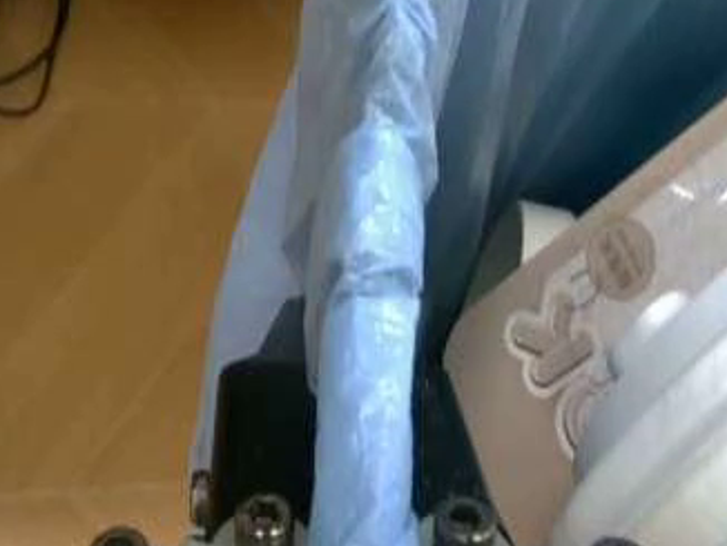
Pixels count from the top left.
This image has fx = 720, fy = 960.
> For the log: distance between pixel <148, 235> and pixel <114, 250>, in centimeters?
The distance is about 4.5 cm.
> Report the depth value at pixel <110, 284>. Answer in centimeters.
It's 85.7 cm away.
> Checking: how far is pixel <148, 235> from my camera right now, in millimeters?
Maybe 890 mm.
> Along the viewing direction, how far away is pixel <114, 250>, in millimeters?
871 mm or so.
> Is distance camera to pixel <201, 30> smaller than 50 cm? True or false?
False
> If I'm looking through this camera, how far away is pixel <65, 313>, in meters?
That's 0.831 m.
